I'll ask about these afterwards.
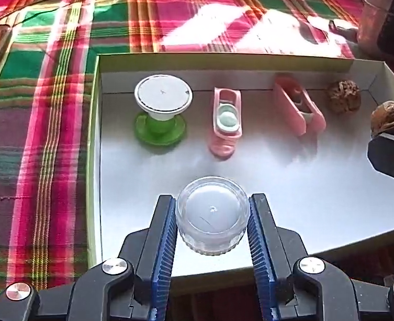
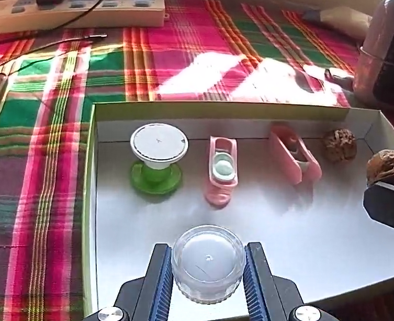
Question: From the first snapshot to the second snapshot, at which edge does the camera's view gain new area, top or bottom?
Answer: top

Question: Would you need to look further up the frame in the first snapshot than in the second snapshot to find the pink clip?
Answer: yes

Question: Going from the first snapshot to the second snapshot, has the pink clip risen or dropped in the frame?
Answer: dropped

